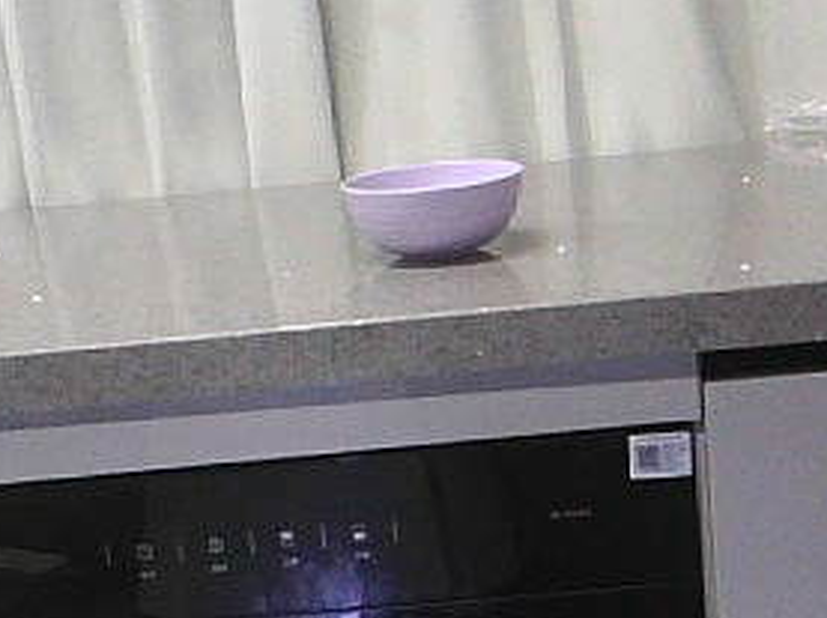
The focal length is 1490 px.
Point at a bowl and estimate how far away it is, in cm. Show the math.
Position in the image: (422, 210)
Endpoints: (352, 217), (516, 204)
Size in pixels = √((516 − 352)² + (217 − 204)²) = 165 px
Actual size ≈ 11.5 cm
Distance from the camera = focal length × actual size / size in pixels = 1490 × 11.5 / 165 = 103.8 cm
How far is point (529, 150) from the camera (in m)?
1.51
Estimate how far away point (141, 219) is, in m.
1.39
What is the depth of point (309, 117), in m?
1.50
